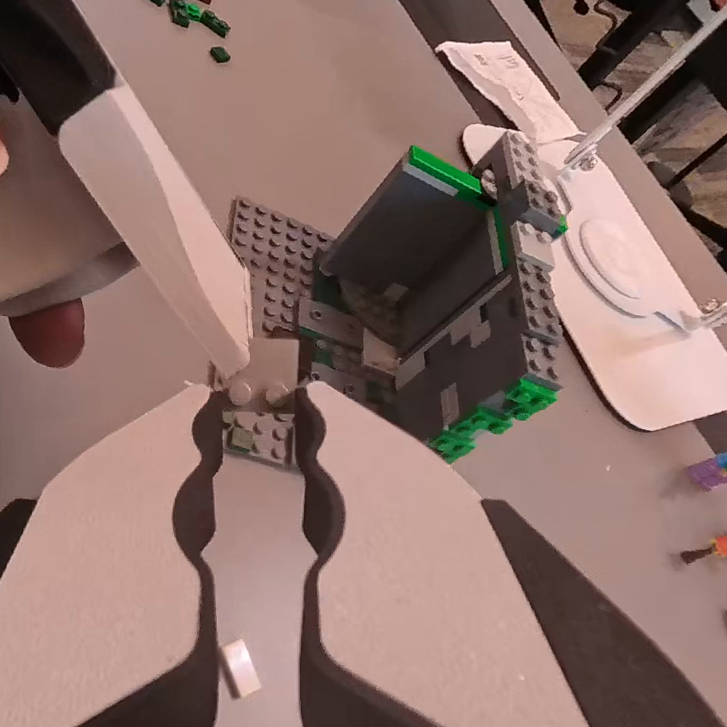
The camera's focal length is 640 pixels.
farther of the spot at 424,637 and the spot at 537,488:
The spot at 537,488.
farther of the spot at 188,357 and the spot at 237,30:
The spot at 237,30.
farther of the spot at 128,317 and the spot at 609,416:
The spot at 609,416.
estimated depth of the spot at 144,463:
9.7 cm.
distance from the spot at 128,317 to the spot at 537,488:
20.2 cm.
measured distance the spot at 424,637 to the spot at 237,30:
37.4 cm.
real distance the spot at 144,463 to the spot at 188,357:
14.5 cm.
